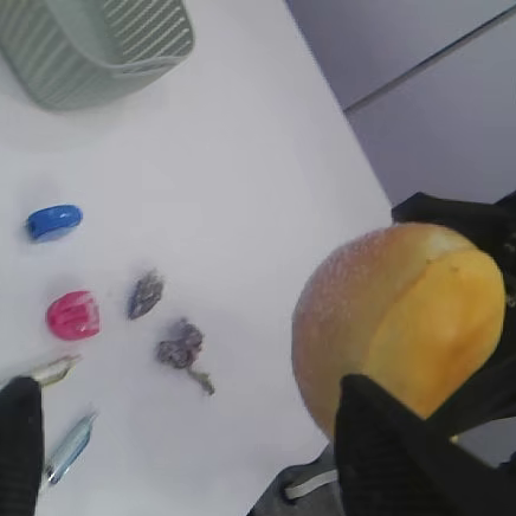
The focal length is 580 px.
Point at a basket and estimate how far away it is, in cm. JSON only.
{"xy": [81, 53], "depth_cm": 44.2}
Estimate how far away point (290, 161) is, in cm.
72.9
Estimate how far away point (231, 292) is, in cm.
59.3
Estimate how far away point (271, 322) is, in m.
0.62
